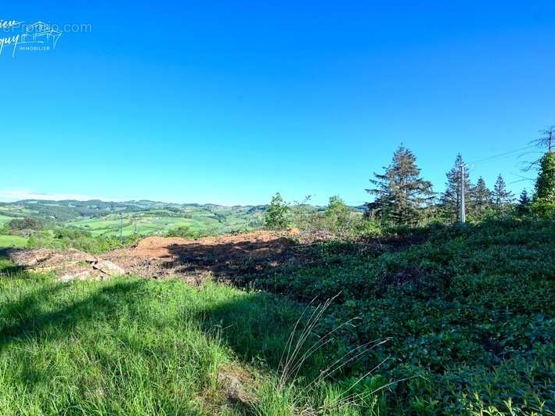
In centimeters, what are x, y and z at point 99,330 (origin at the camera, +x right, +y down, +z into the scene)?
(-183, 126, 298)

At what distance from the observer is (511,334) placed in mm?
2838

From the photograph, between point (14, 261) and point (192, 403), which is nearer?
point (192, 403)

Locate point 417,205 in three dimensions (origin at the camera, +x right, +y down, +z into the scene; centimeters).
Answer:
(1453, -25, 3127)

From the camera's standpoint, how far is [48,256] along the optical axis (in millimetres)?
7167

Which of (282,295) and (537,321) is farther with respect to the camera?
(282,295)

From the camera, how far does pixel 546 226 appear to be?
7870 mm

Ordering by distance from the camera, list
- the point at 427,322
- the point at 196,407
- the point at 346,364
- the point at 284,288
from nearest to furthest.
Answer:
the point at 196,407 → the point at 346,364 → the point at 427,322 → the point at 284,288

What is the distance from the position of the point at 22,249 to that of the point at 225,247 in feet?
19.6

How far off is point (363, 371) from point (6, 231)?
41.7 metres

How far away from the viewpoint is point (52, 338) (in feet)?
9.23

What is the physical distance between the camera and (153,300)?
405cm

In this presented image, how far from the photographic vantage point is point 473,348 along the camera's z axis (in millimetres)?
2626

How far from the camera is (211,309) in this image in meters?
3.90

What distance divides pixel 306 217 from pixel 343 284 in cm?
1217

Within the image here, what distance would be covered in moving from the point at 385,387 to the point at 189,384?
1407 mm

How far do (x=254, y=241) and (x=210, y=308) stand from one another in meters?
7.18

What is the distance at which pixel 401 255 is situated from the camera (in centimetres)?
655

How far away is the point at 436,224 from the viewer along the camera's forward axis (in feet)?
31.4

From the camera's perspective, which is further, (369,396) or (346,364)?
(346,364)

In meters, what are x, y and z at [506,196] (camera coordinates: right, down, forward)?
(35.91, -1.73, 47.62)

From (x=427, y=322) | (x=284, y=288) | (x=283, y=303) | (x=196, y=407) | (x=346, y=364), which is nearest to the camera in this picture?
(x=196, y=407)

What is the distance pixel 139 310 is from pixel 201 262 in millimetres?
5147
